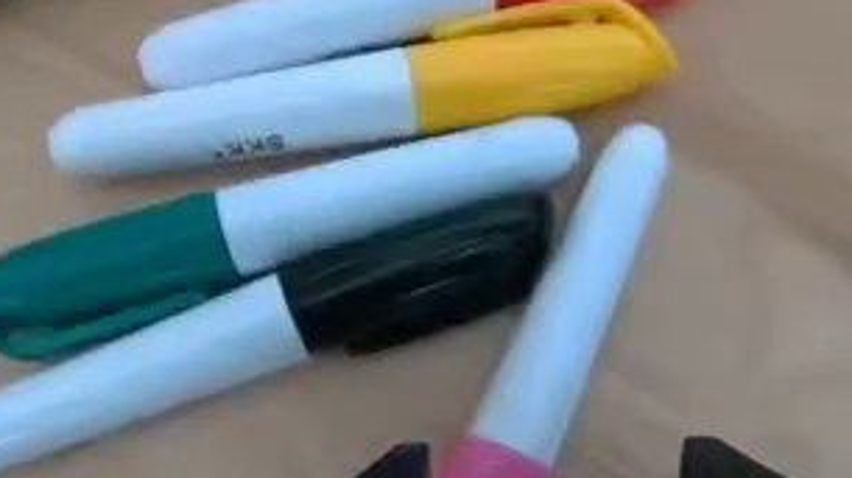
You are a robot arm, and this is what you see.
Q: If the picture stays fixed, which way must the frame move to put the green cap @ [110, 275] in the centre, left or right?
A: left
Q: If you stood behind the lens, would the white barrel @ [372, 6] be on your right compared to the green cap @ [110, 275]?
A: yes
Q: Starting at the black cap @ [384, 289] and applying the offset to the yellow cap @ [551, 54] twice, on which side of the yellow cap @ [551, 54] do you land, right or left?
A: right
